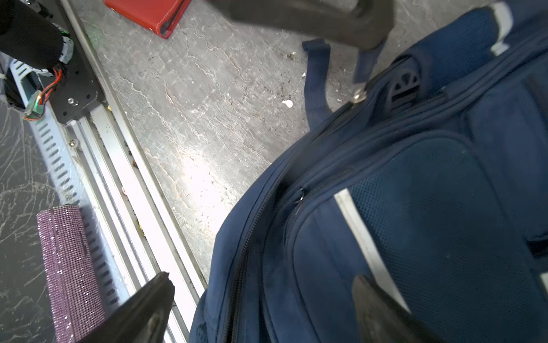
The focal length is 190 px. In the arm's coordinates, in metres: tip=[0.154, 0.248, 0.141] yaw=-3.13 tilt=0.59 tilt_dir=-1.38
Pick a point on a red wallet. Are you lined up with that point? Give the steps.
Red wallet: pixel (157, 15)
Going straight down, the gripper lands at: (274, 231)
Offset right in the image ≈ -0.152 m
Offset up in the image ≈ 0.263 m
Image right, in the arm's axes = (cos(yaw), sin(yaw)) = (cos(-3.13), sin(-3.13)) = (-1.000, -0.012)
Image up, in the arm's axes = (-sin(yaw), cos(yaw)) = (0.012, -1.000)
Move = offset right · image right + offset up · image up = -0.152 · (-1.000, -0.012) + 0.263 · (0.012, -1.000) = (0.155, -0.261) m
New position = tip + move = (0.154, 0.248) + (0.155, -0.261) = (0.309, -0.013) m
Distance to move = √(0.155² + (-0.261)²) = 0.304 m
Lined up (within 0.02 m)? 0.304 ≥ 0.02, so no
